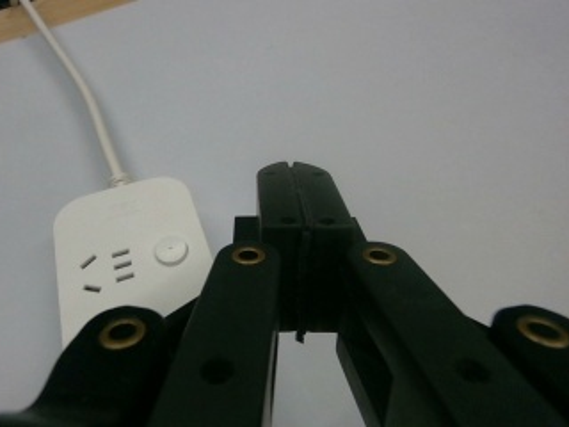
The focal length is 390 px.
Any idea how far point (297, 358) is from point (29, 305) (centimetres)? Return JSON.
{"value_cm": 14.0}
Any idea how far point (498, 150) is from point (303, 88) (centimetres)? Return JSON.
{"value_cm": 14.7}
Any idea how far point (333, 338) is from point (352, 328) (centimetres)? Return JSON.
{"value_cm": 11.6}
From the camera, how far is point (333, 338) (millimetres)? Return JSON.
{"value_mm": 190}
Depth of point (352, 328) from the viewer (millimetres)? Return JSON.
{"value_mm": 80}
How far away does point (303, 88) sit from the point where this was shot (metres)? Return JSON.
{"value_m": 0.305}
